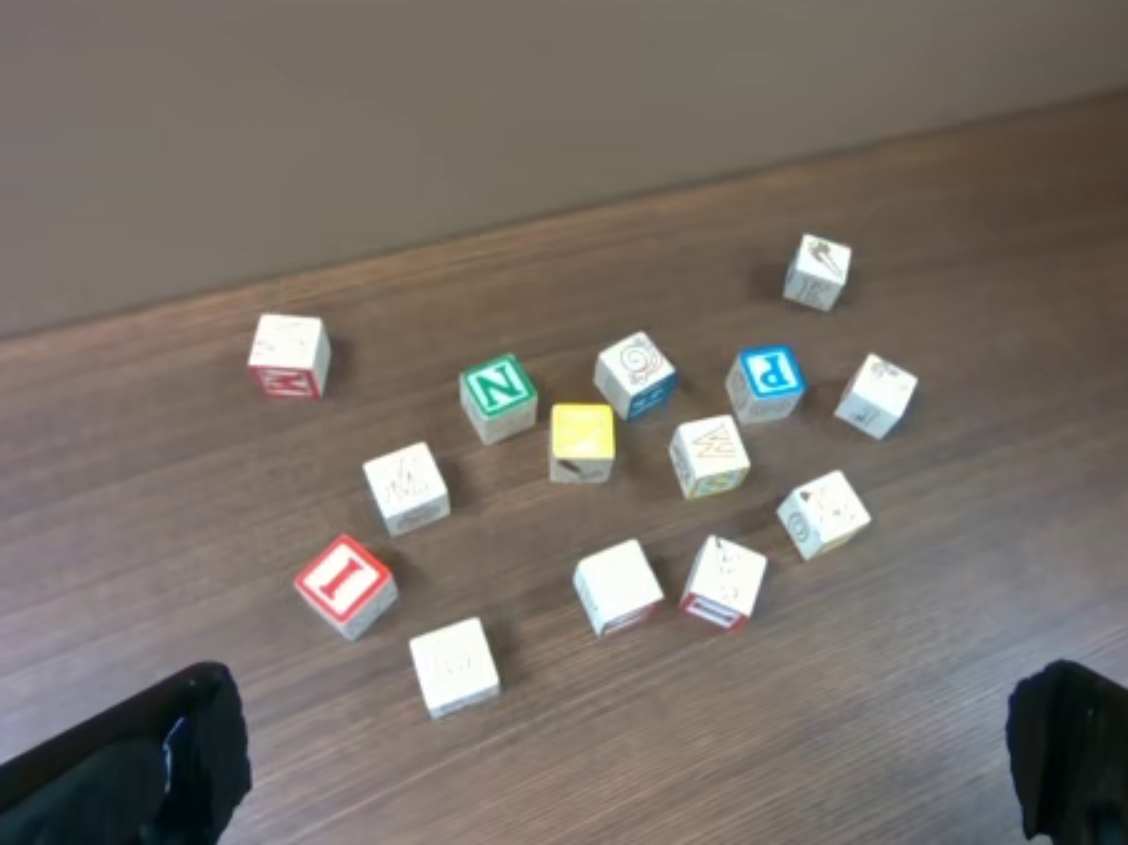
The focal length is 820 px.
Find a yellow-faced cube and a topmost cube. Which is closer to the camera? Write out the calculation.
Yellow-faced cube: pixel (581, 423), depth ≈ 40.4 cm
Topmost cube: pixel (821, 266), depth ≈ 48.1 cm
Compare the depths: 40.4 < 48.1
Closer to the camera: yellow-faced cube
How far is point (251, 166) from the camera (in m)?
0.391
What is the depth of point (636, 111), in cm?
46.7
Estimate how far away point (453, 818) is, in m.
0.338
